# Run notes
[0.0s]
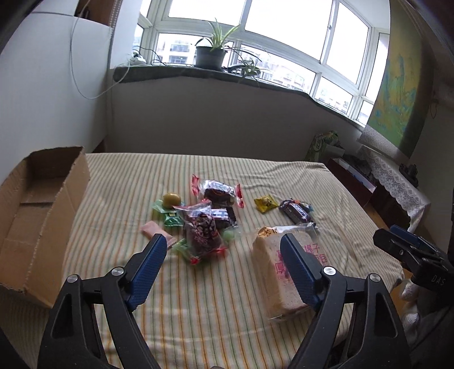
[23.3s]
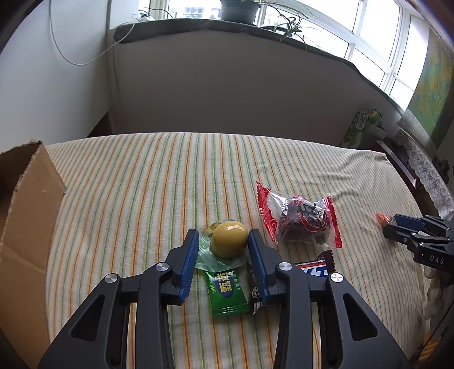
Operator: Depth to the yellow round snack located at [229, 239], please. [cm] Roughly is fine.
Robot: The yellow round snack located at [229, 239] is at a depth of 11 cm.
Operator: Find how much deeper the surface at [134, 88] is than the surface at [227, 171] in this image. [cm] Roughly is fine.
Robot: Taking the surface at [227, 171] as the reference, the surface at [134, 88] is farther away by 31 cm.
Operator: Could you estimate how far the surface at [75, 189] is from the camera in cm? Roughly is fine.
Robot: The surface at [75, 189] is at a depth of 14 cm.
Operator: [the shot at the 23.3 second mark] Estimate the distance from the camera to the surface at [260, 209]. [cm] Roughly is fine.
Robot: The estimated depth of the surface at [260, 209] from the camera is 13 cm.
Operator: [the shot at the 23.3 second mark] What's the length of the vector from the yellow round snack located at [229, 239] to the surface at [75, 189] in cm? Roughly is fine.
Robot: The straight-line distance between the yellow round snack located at [229, 239] and the surface at [75, 189] is 17 cm.
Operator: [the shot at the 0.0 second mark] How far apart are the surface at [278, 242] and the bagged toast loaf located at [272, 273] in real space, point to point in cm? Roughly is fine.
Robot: The Euclidean distance from the surface at [278, 242] to the bagged toast loaf located at [272, 273] measures 4 cm.
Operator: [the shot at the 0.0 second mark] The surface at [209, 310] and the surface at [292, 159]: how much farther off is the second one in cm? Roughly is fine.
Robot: Taking the surface at [209, 310] as the reference, the surface at [292, 159] is farther away by 83 cm.
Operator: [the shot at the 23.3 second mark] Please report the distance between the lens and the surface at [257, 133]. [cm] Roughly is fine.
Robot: The camera's distance to the surface at [257, 133] comes out to 70 cm.
